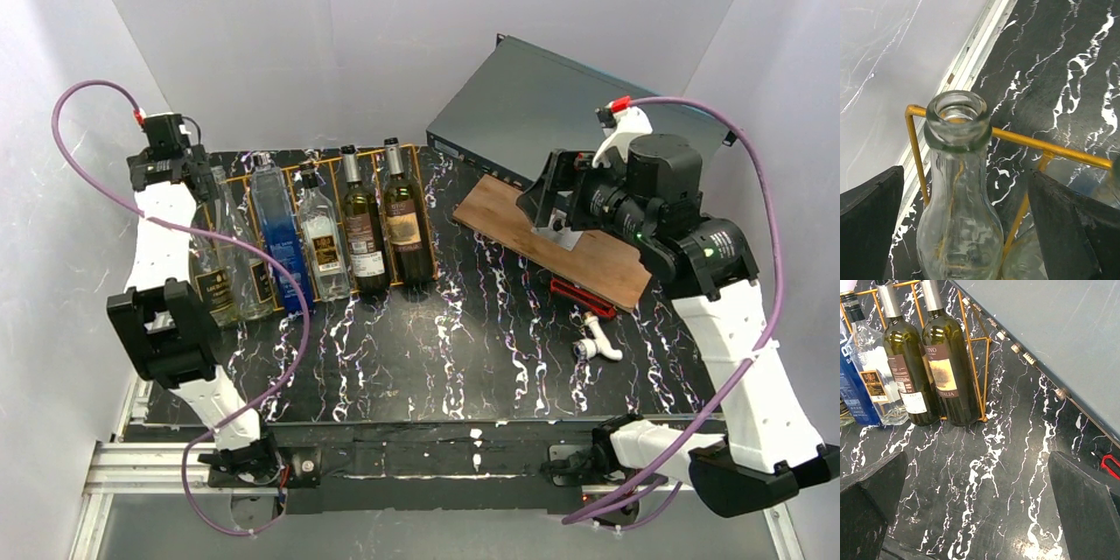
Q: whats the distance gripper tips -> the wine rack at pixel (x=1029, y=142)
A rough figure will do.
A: ~4 cm
